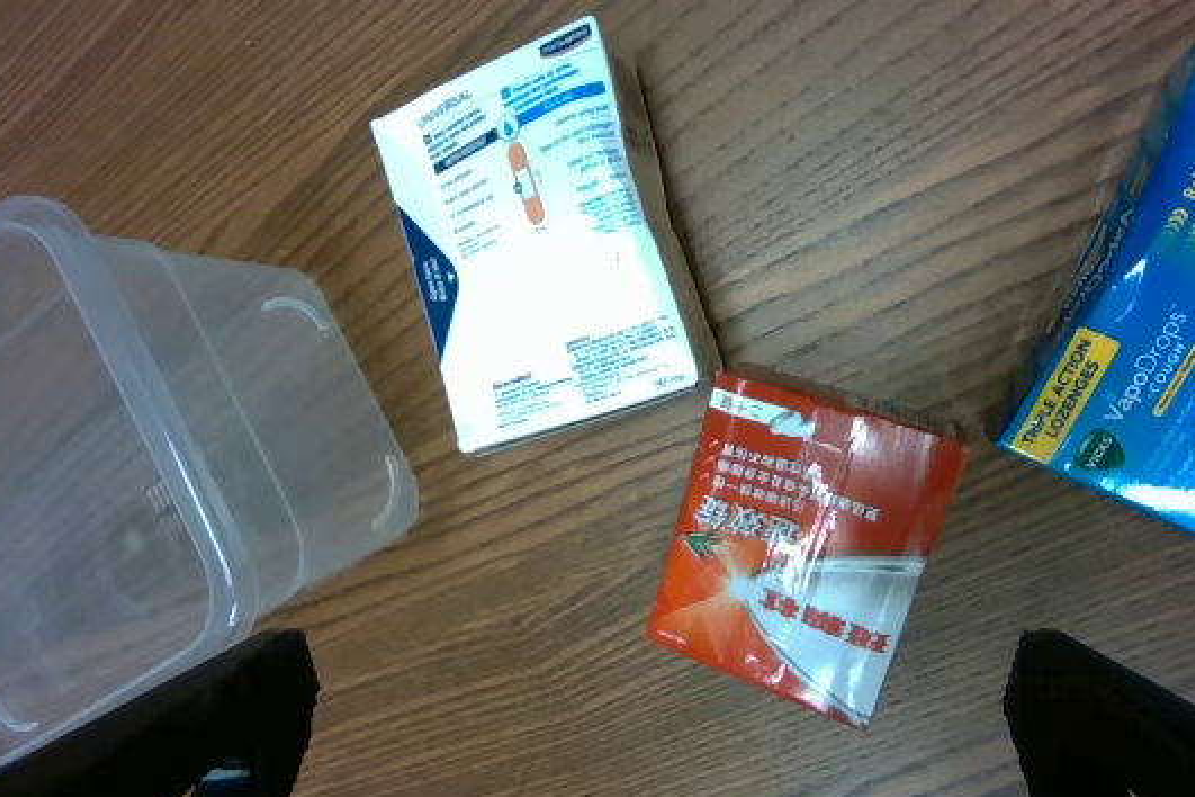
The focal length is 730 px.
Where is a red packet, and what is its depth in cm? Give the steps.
Pixel: (824, 482)
Endpoints: (751, 681), (846, 404)
Size in the image = sqrt((846 - 751)^2 + (681 - 404)^2) = 293 px
True size: about 8.5 cm
Depth = focal length * true size / size in the image = 730 * 8.5 / 293 = 21.2 cm
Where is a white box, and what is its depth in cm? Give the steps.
Pixel: (518, 156)
Endpoints: (489, 64), (593, 416)
Size in the image = sqrt((593 - 489)^2 + (416 - 64)^2) = 367 px
True size: about 10.6 cm
Depth = focal length * true size / size in the image = 730 * 10.6 / 367 = 21.1 cm
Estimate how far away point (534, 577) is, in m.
0.269
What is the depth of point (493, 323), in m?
0.220
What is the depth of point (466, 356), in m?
0.224
